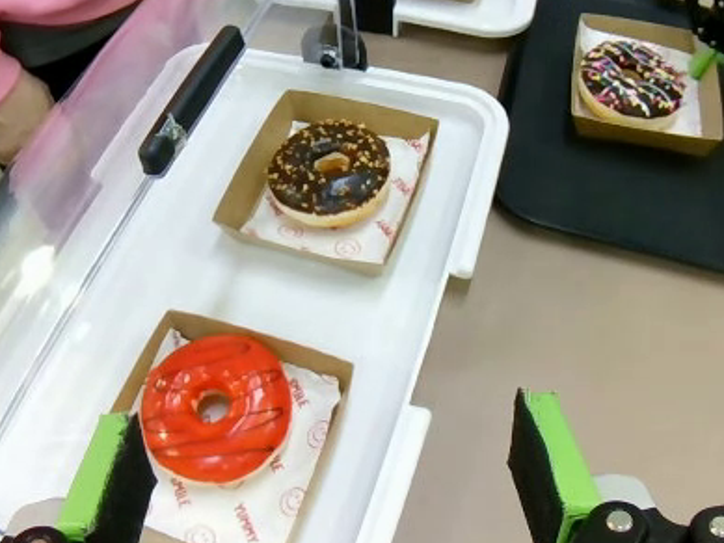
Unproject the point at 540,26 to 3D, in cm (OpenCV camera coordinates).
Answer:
(18.0, -23.9, 62.0)

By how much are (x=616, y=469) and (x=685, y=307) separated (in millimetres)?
136

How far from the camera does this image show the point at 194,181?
521 millimetres

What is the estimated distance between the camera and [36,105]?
572 mm

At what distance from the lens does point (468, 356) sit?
0.44 metres

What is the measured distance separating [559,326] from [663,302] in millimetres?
85

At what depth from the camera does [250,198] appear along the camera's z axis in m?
0.50

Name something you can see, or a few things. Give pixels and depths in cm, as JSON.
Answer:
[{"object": "red-glazed donut", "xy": [213, 406], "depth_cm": 39.9}]

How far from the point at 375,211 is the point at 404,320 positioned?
9.3cm

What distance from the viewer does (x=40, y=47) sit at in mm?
575

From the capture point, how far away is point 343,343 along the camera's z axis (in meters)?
0.45

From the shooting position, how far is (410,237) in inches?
19.13

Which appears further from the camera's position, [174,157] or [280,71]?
[280,71]

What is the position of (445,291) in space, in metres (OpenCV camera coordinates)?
(0.059, 0.014, 0.470)

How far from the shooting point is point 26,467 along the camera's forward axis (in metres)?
0.40

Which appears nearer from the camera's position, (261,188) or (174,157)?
(174,157)

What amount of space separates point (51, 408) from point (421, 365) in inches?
10.05

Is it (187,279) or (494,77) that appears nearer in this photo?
(187,279)
